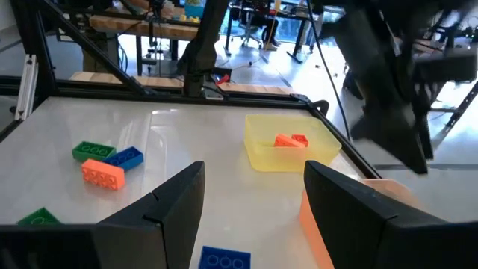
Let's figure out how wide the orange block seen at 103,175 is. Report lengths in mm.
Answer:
37 millimetres
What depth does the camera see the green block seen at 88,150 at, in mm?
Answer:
428 millimetres
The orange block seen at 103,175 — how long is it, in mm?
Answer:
70 millimetres
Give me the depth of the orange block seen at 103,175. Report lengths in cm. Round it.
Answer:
38 centimetres
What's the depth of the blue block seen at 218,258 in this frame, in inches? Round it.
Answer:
12 inches
